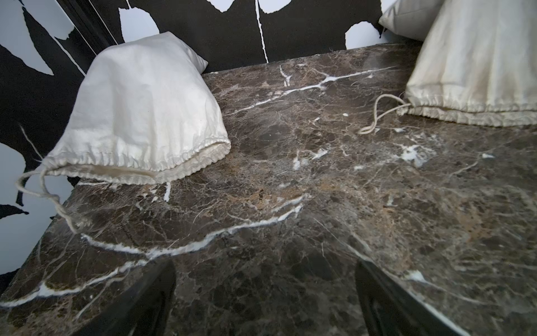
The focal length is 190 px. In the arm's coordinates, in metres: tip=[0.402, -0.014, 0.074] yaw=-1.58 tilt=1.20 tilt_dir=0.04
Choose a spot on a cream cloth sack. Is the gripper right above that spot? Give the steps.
Cream cloth sack: at (144, 133)
Where the gripper would land: (275, 293)
Error right in the image ≈ -0.140 m
Error up in the image ≈ 0.143 m
Image right, in the arm's axes = (cos(yaw), sin(yaw)) = (cos(-1.58), sin(-1.58)) = (-0.009, -1.000)
Image up, in the arm's axes = (-sin(yaw), cos(yaw)) = (1.000, -0.009)
Move = error right · image right + error up · image up = -0.140 · (-0.009, -1.000) + 0.143 · (1.000, -0.009) = (0.144, 0.139) m
New position = tip + move = (0.402, -0.014) + (0.144, 0.139) = (0.546, 0.125) m
Length of the move = √(0.144² + 0.139²) = 0.200 m
Lined up (within 0.02 m)? 0.200 ≥ 0.02, so no
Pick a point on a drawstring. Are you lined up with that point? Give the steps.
Drawstring: at (368, 128)
Where the gripper would land: (275, 293)
Error right in the image ≈ 0.119 m
Error up in the image ≈ 0.153 m
Image right, in the arm's axes = (cos(yaw), sin(yaw)) = (cos(-1.58), sin(-1.58)) = (-0.009, -1.000)
Image up, in the arm's axes = (-sin(yaw), cos(yaw)) = (1.000, -0.009)
Move = error right · image right + error up · image up = 0.119 · (-0.009, -1.000) + 0.153 · (1.000, -0.009) = (0.152, -0.120) m
New position = tip + move = (0.402, -0.014) + (0.152, -0.120) = (0.554, -0.134) m
Length of the move = √(0.152² + (-0.120)²) = 0.194 m
Lined up (within 0.02 m)? 0.194 ≥ 0.02, so no
